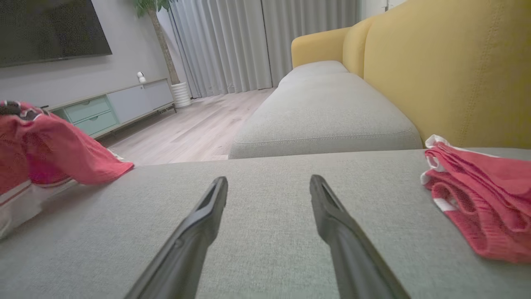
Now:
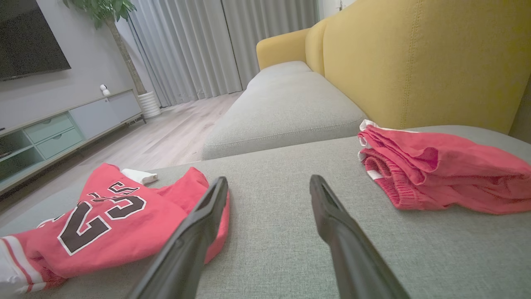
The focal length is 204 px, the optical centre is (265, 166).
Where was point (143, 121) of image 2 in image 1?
[174, 110]
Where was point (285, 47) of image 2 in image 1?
[321, 45]
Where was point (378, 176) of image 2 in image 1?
[449, 207]
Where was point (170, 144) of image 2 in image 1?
[197, 135]
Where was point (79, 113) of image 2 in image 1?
[116, 97]
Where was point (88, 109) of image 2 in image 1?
[124, 94]
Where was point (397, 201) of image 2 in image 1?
[479, 246]
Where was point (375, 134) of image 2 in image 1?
[450, 155]
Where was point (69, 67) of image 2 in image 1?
[110, 53]
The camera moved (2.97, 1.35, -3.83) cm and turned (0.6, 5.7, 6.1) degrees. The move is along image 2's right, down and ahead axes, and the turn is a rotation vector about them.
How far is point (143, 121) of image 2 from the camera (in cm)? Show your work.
In image 1: (174, 110)
Lens distortion: small
Corrected for the turn = (174, 110) rotated by (-0.6, -5.7, -6.1) degrees = (143, 121)
Parallax in x = 143 − 143 = 0 px, too small to triangulate
Depth by eye ≈ 309.5 cm
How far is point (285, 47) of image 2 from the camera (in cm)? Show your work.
In image 1: (321, 45)
Lens distortion: small
Corrected for the turn = (321, 45) rotated by (-0.6, -5.7, -6.1) degrees = (287, 46)
Parallax in x = 287 − 285 = 2 px, too small to triangulate
Depth by eye ≈ 253.3 cm
